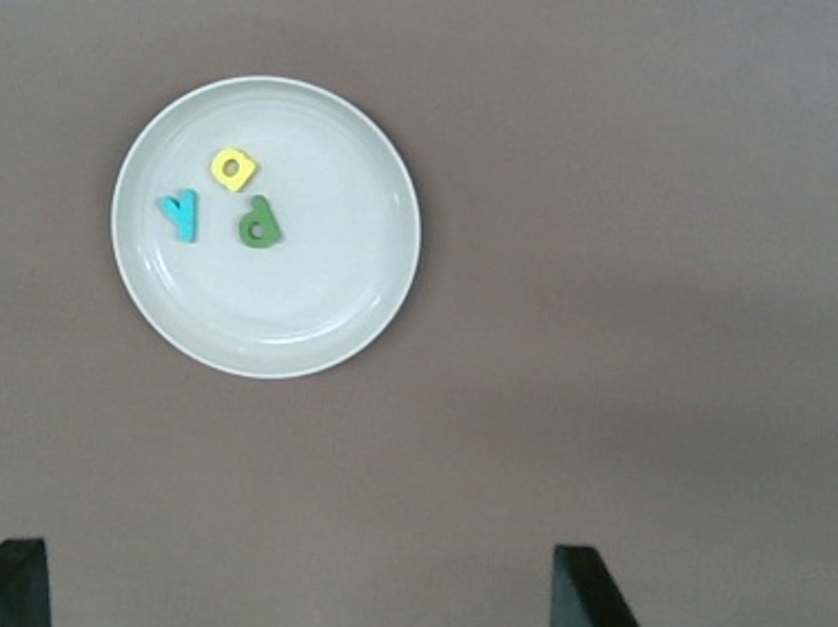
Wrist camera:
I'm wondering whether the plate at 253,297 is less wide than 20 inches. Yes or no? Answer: yes
